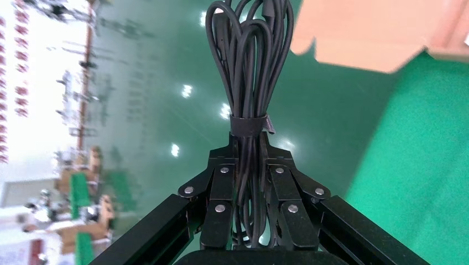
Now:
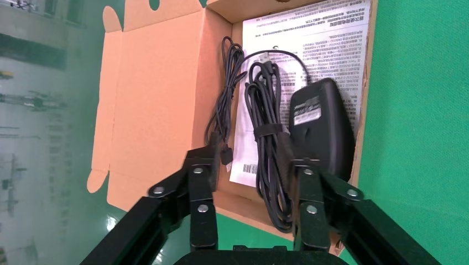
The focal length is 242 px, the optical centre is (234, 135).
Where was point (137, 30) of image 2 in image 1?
out of view
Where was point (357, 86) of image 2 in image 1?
out of view
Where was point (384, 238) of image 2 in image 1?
on the gripper
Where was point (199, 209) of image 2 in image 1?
on the gripper
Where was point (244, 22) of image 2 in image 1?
out of view
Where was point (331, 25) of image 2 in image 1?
out of view
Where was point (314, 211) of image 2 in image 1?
on the gripper
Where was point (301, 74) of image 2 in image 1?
out of view
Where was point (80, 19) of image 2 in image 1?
out of view
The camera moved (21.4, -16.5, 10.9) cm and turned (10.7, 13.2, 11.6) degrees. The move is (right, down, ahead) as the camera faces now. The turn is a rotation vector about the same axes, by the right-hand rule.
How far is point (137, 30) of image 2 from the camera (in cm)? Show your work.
Same point in image 1: out of view, so can't triangulate
Depth: about 39.3 cm
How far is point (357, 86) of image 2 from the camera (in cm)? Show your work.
Same point in image 1: out of view, so can't triangulate
Depth: about 21.9 cm
